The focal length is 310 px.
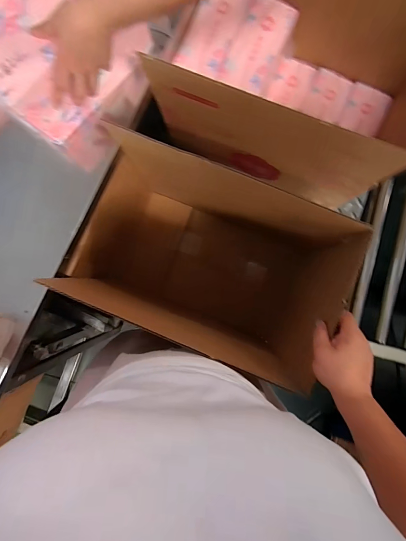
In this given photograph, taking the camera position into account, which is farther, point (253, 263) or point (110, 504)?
point (253, 263)

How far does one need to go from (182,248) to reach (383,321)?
576 millimetres

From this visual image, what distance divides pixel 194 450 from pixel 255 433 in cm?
5.2

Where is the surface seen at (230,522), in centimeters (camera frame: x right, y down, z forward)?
(1.5, 14.3, 17.6)

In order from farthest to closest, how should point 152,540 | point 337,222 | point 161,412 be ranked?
point 337,222, point 161,412, point 152,540

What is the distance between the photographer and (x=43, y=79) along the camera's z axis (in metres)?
0.446

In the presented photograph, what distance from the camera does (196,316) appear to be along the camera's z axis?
814 mm

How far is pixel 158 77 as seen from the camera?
51.4 cm

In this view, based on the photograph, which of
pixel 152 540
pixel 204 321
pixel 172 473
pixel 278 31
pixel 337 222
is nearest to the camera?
pixel 152 540

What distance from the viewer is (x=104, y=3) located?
1.200 ft

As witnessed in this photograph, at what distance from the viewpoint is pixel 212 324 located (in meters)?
0.795

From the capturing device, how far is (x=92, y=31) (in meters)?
0.392

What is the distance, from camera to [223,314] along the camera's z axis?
2.604 ft

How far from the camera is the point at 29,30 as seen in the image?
43.4 centimetres

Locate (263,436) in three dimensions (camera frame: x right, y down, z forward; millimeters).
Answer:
(46, 126, 236)

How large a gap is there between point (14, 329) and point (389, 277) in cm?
89.1

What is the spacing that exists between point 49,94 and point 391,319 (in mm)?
917

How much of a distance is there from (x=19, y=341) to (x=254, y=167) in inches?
23.51

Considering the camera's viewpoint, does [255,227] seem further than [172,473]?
Yes

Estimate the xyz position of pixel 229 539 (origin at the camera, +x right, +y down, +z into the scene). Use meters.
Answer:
(0.014, 0.148, 0.170)

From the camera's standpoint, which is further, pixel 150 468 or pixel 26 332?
pixel 26 332

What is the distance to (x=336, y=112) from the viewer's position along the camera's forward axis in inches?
27.81

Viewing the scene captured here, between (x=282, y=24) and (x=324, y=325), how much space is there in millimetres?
564
